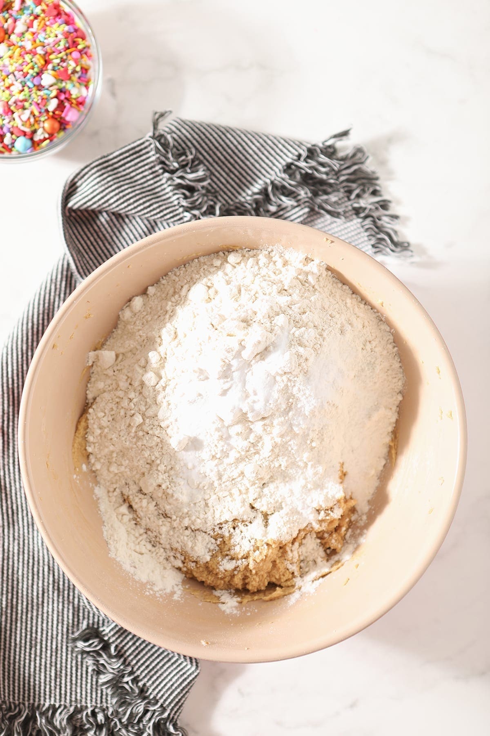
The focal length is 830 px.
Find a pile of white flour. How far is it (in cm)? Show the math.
Pixel: (237, 410)
Endpoints: (107, 539), (351, 292)
Size in the image = sqrt((351 - 107)**2 + (539 - 292)**2) = 347 px
True size ~ 19.4 cm
Depth = focal length * true size / size in the image = 830 * 19.4 / 347 = 46.4 cm
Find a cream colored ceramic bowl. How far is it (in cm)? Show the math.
Pixel: (397, 497)
Endpoints: (23, 397), (453, 515)
Size in the image = sqrt((453 - 23)**2 + (515 - 397)**2) = 446 px
True size ~ 25.1 cm
Depth = focal length * true size / size in the image = 830 * 25.1 / 446 = 46.7 cm
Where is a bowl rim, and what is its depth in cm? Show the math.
Pixel: (289, 646)
Endpoints: (58, 311), (410, 587)
Size in the image = sqrt((410 - 58)**2 + (587 - 311)**2) = 447 px
True size ~ 24.4 cm
Depth = focal length * true size / size in the image = 830 * 24.4 / 447 = 45.3 cm
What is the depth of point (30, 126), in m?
0.513
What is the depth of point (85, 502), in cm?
48.3
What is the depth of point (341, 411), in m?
0.465
